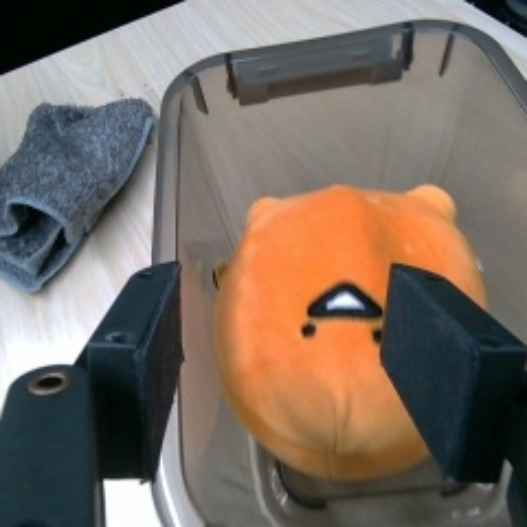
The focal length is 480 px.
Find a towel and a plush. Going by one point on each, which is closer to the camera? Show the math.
Towel: pixel (18, 231), depth ~ 36.2 cm
Plush: pixel (306, 385), depth ~ 17.7 cm
Depths: 17.7 < 36.2
Closer to the camera: plush
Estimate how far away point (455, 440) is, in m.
0.074
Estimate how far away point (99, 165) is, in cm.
35.1
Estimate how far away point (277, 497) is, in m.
0.247
